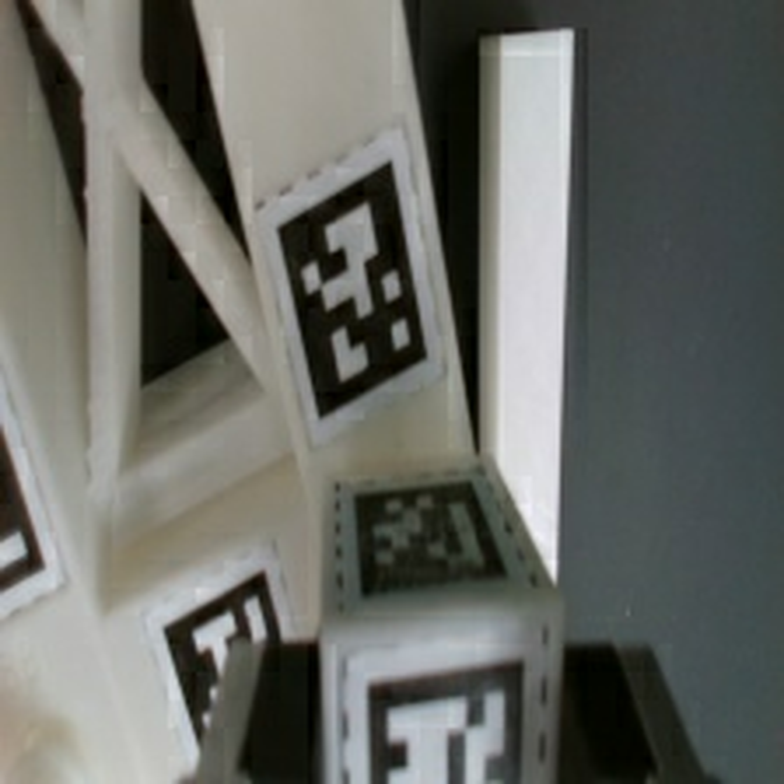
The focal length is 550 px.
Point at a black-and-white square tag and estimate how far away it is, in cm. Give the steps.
Position in the image: (344, 246)
Edges: (281, 304), (425, 271)
Size in pixels = √((425 − 281)² + (304 − 271)²) = 148 px
Physical size ≈ 2.5 cm
Distance from the camera = focal length × physical size ÷ size in pixels = 550 × 2.5 ÷ 148 = 9.3 cm
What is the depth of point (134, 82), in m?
0.093
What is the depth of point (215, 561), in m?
0.103
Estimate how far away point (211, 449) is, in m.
0.106
